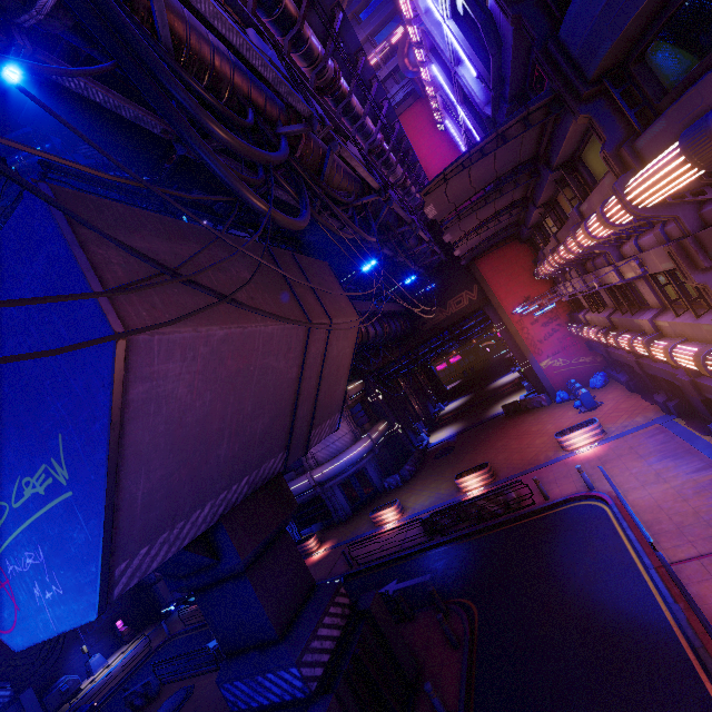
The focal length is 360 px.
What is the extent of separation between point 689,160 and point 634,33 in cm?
289

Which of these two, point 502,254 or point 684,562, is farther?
point 502,254

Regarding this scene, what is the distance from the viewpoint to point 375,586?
17.2 meters

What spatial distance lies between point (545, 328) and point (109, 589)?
1127 inches

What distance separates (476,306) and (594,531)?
20.4m

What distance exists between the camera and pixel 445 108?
899 inches

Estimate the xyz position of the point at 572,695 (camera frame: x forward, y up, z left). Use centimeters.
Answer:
(830, -792, -504)

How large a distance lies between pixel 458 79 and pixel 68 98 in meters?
14.5

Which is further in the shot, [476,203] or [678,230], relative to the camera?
[476,203]

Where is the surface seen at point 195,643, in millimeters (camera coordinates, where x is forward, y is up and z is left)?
(22375, -18075, 10104)

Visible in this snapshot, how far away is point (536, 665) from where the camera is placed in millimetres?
9398

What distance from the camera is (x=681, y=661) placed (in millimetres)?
7773

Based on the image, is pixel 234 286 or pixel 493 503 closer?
pixel 234 286

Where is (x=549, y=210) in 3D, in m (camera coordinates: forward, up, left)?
(17.72, 7.23, -9.61)

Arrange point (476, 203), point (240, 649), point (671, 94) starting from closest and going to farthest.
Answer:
1. point (671, 94)
2. point (240, 649)
3. point (476, 203)

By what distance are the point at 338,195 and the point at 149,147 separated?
7.62 metres

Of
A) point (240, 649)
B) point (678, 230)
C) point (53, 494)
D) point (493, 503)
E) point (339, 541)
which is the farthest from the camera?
point (339, 541)

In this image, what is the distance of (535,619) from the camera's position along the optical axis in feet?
35.2

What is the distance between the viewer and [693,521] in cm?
1067

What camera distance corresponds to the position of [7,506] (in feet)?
21.6

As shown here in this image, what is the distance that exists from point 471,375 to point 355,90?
57939 millimetres

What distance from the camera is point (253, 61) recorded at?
5895 millimetres

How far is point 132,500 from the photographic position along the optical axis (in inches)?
241
